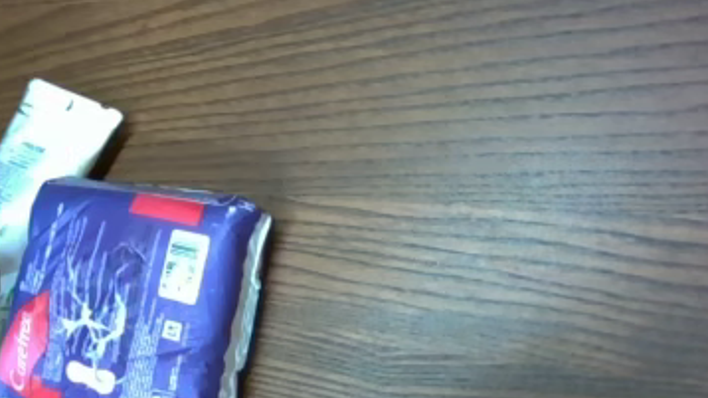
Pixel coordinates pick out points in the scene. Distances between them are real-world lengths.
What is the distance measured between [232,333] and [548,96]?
0.621 feet

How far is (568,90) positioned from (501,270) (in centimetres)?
9.1

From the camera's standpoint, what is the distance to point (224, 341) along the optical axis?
297 mm

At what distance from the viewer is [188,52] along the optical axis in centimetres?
37.6

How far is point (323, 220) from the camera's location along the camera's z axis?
34.2 centimetres

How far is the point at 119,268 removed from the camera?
0.296 m

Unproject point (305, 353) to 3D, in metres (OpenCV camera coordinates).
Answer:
(-0.026, 0.081, 0.332)

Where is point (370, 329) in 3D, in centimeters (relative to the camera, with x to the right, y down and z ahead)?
(0.8, 6.6, 32.7)

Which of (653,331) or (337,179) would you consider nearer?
(653,331)

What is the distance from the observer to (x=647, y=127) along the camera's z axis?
317 millimetres

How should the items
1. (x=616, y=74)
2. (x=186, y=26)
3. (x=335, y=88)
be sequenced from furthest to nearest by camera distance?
(x=186, y=26) → (x=335, y=88) → (x=616, y=74)

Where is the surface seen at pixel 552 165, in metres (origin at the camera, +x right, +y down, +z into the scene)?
(0.092, -0.015, 0.323)

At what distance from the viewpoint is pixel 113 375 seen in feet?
0.935

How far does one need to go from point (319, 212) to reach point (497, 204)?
0.089 m

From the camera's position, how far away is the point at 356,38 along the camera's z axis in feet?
1.162

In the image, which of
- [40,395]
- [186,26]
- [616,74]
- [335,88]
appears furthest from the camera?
[186,26]

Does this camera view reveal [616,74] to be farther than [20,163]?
No

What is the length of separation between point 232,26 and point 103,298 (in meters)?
0.174

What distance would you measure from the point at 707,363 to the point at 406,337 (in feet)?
0.415

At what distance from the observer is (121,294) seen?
293mm

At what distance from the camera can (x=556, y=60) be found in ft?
1.084

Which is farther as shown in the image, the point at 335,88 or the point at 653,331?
the point at 335,88

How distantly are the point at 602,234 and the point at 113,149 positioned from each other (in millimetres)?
270
